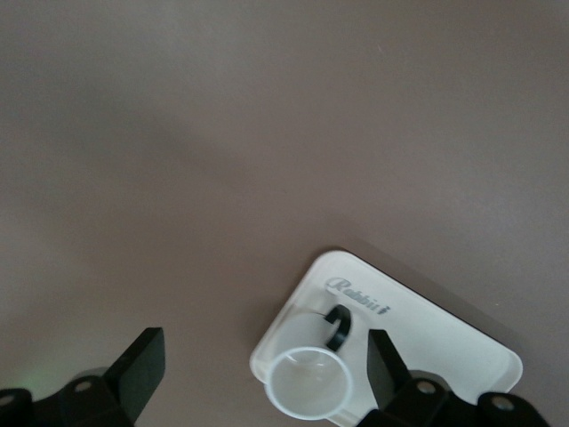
The point at (230,310) sits 46.1 cm from the camera.
The distance between the camera and the point at (138,224) comes out to 44.2 cm.
The z-distance from the camera to the point at (457,191) is 40.2 cm.
The point at (289,360) lies at roughly 44.7 cm from the camera.
Taking depth into account, the point at (230,310) and the point at (552,321) are 41.0 cm apart.
